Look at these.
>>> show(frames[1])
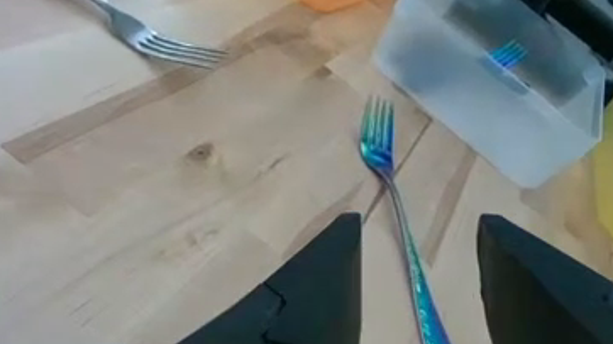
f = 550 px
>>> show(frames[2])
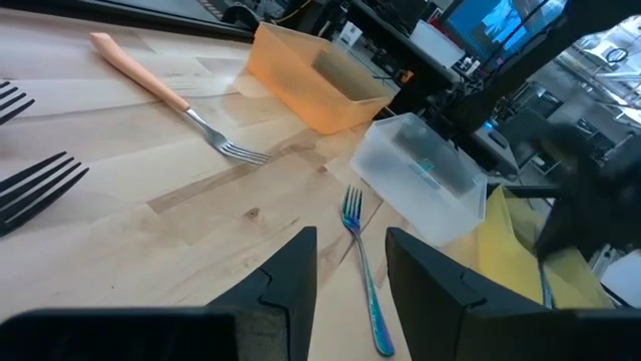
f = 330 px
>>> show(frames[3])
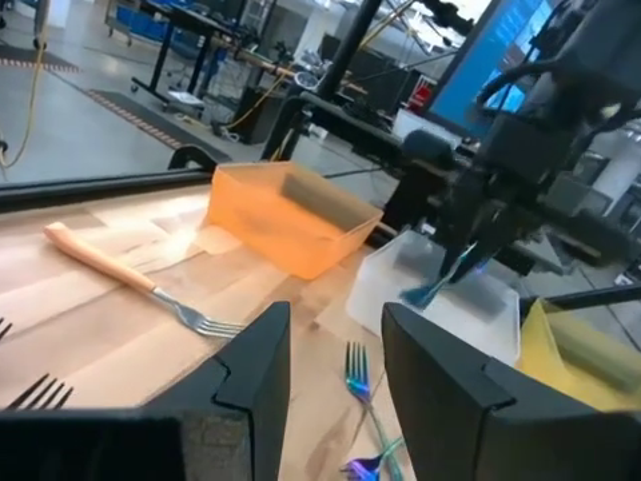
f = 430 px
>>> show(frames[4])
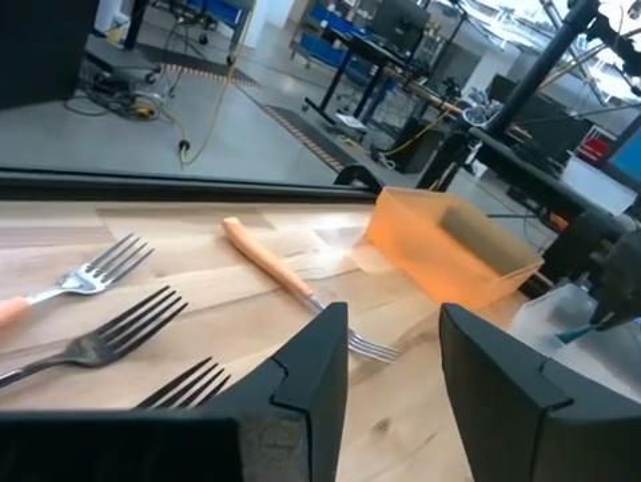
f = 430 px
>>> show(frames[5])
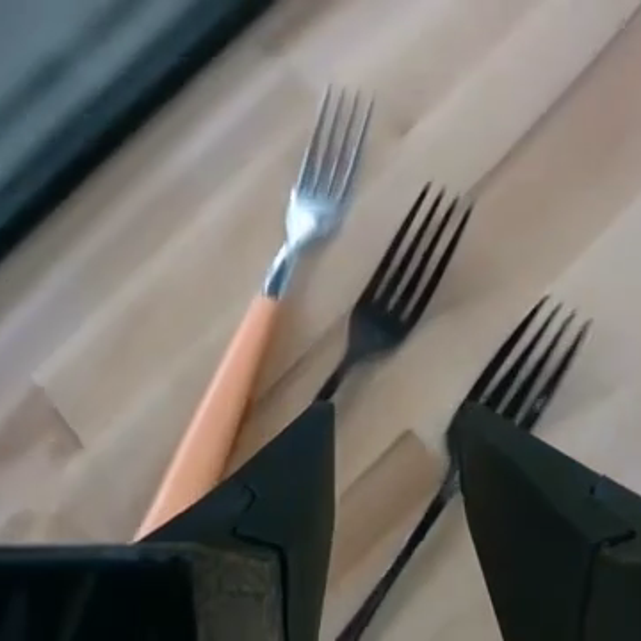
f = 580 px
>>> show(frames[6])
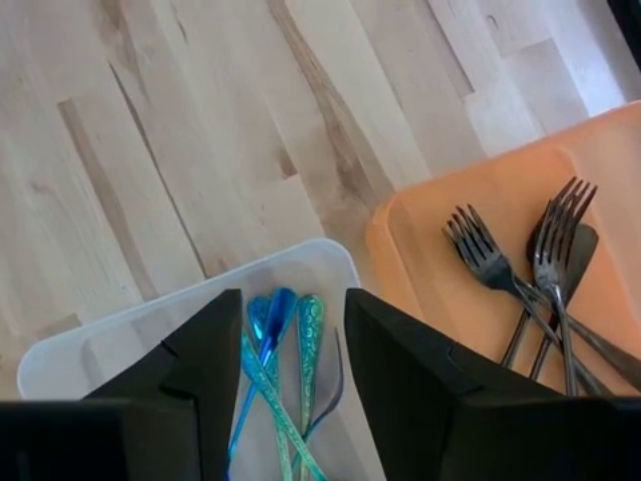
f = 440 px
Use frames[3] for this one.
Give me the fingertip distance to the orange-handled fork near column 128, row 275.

Approx. 30.5 centimeters

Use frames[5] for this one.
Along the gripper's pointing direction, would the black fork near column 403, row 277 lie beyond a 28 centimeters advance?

No

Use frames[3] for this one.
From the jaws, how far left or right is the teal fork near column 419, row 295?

Right: 11.7 centimeters

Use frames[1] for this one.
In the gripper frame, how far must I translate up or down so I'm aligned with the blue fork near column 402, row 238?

Down: 9.7 centimeters

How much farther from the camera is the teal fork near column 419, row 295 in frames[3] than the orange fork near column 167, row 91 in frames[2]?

15.2 centimeters

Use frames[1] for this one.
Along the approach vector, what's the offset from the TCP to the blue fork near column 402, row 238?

Approx. 16.8 centimeters

